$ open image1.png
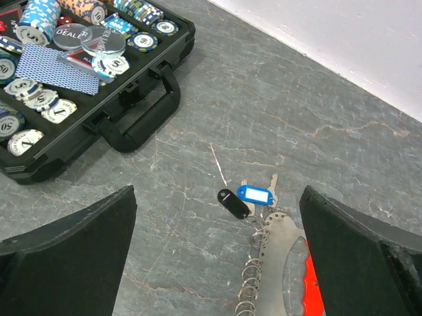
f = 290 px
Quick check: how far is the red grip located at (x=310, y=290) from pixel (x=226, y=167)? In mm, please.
Around 186 millimetres, point to point.

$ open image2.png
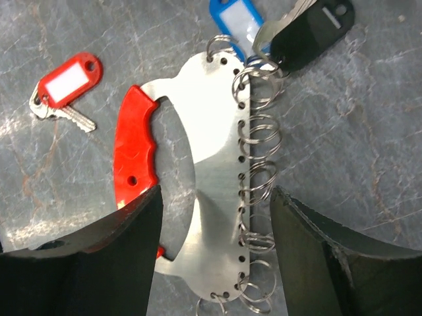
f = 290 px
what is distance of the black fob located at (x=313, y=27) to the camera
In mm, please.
Roughly 146 millimetres from the viewpoint.

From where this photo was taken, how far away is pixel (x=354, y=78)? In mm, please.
Pixel (x=354, y=78) sits about 147 millimetres away.

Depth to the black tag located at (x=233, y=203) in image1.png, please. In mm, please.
371 millimetres.

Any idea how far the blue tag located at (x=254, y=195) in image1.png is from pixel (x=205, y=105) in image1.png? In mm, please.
~163 millimetres

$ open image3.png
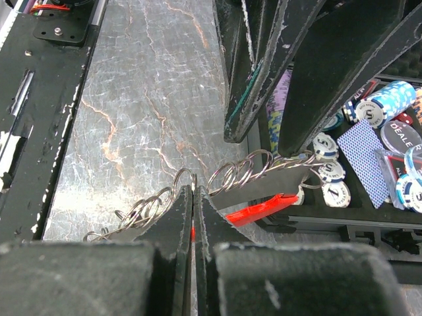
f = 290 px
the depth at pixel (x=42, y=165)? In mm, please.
It's about 315 millimetres away.

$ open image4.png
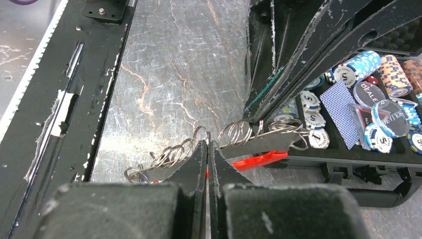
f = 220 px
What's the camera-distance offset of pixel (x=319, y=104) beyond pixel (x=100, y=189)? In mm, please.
It's 298 millimetres farther away.

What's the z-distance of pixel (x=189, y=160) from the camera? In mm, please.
106 millimetres from the camera.

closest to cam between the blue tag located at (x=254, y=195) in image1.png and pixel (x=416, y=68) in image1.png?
The blue tag located at (x=254, y=195) in image1.png is closer to the camera.

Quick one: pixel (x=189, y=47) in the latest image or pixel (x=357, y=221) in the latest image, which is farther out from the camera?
Farther: pixel (x=189, y=47) in the latest image

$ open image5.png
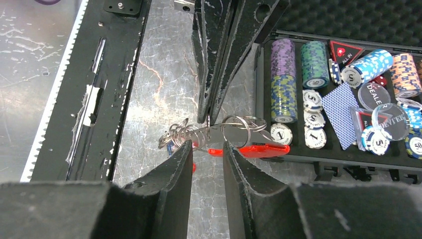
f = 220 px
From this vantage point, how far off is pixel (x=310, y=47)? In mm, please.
Approximately 347 millimetres.

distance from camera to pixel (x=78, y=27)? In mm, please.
Somewhere near 404 millimetres.

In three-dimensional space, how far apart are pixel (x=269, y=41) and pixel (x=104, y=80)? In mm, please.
Just about 296 millimetres.

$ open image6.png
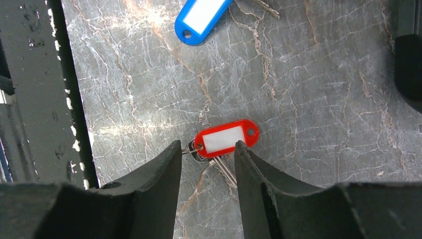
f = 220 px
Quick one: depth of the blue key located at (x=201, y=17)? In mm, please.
Maybe 138 millimetres.

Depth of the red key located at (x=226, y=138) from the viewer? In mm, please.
Depth: 149 millimetres.

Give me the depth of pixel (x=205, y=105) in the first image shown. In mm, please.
448 millimetres, roughly.

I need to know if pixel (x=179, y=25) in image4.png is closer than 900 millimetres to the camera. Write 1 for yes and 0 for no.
1

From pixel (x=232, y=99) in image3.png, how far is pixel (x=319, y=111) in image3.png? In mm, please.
Estimated: 42 millimetres.

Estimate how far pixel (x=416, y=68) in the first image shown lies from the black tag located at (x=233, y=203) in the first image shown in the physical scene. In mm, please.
That's roughly 408 millimetres.

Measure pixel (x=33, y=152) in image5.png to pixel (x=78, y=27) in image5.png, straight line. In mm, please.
That's roughly 238 millimetres.

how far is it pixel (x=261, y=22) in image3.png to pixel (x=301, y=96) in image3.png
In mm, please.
46 millimetres

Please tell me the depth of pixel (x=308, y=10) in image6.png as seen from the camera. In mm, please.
The depth is 145 millimetres.

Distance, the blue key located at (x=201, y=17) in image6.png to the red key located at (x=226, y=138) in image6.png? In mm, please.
That's roughly 81 millimetres.

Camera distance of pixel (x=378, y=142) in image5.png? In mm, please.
I'd estimate 322 millimetres.

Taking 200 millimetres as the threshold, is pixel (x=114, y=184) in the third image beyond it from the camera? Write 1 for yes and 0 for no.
1

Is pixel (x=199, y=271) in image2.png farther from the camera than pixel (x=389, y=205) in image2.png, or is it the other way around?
Pixel (x=199, y=271) in image2.png is more distant.

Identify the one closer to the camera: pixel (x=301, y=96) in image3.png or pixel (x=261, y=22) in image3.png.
Pixel (x=261, y=22) in image3.png is nearer the lens.

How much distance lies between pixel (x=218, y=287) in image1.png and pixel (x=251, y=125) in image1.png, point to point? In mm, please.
Straight line: 239 millimetres.

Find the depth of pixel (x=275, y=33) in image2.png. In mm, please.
Maybe 154 millimetres.

